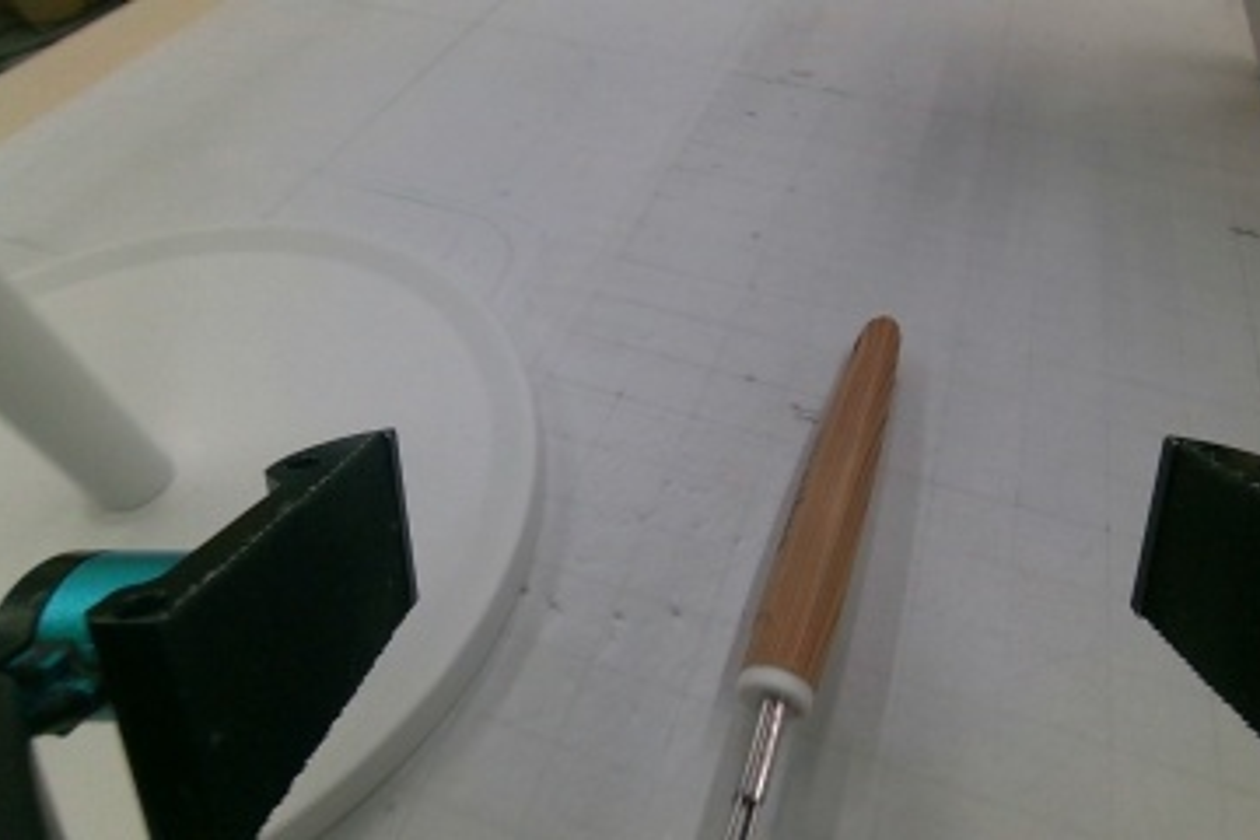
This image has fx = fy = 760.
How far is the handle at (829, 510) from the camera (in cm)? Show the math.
Physical size ≈ 1.6 cm
Edges: (798, 501), (861, 521)
Size in pixels = √((861 - 798)² + (521 - 501)²) = 66 px
Distance = focal length · physical size / size in pixels = 760 · 1.6 / 66 = 18.4 cm
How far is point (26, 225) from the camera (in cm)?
27.4
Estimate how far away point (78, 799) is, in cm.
15.1
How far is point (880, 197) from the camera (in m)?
0.298
